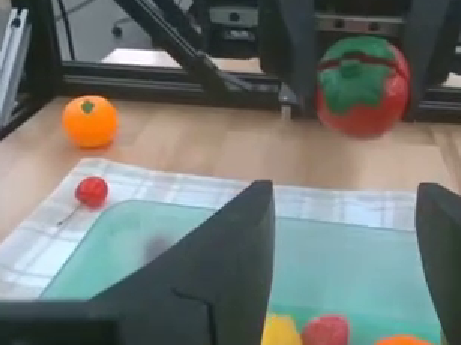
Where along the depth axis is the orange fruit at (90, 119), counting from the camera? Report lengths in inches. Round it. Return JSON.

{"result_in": 19}

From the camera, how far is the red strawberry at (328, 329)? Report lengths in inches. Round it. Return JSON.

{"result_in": 11}

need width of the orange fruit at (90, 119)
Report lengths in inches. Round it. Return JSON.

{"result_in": 2}

